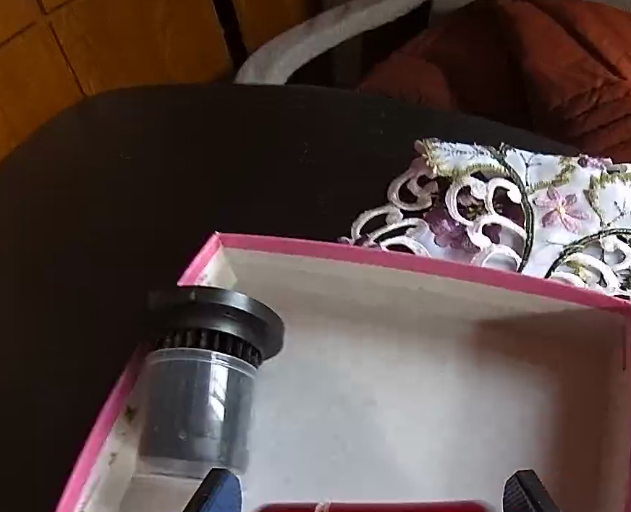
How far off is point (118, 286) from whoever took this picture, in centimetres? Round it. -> about 26 cm
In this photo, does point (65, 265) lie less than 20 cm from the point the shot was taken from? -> nope
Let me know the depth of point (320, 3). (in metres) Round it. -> about 1.17 m
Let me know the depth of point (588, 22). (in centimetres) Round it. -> about 44 cm
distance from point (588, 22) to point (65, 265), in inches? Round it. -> about 25 in
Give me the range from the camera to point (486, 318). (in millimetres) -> about 165 mm
